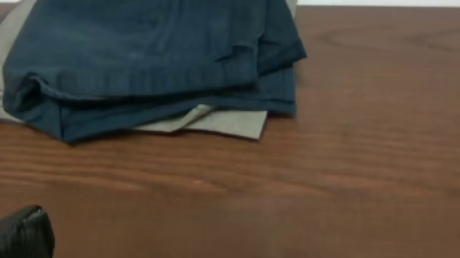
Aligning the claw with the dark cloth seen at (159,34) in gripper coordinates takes 9.5 centimeters left and 7.7 centimeters down.
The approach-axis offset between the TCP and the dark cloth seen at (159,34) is 31.8 centimeters.
